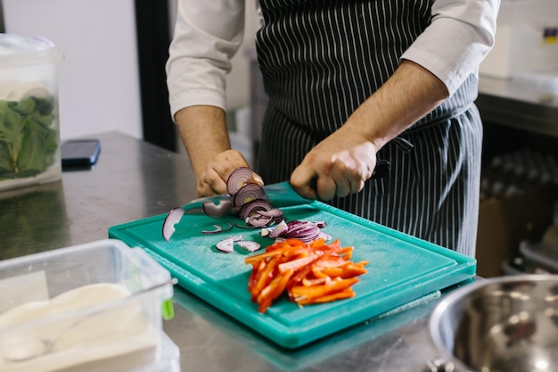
1. How big is the knife @ (x=278, y=192) along its longest side?
A. 0.52 m
B. 0.33 m
C. 0.21 m
D. 0.82 m
B
2. Could you tell me whether the knife @ (x=278, y=192) would fit into a gap 0.02 m wide?
A. No
B. Yes
A
3. How far is the knife @ (x=278, y=192) from me, looking through this camera?
A. 3.27 m
B. 1.78 m
C. 0.97 m
D. 6.02 m
B
4. Work out whether the black phone or the onion slice @ (x=242, y=179) is the more distant one.
A. the onion slice
B. the black phone
B
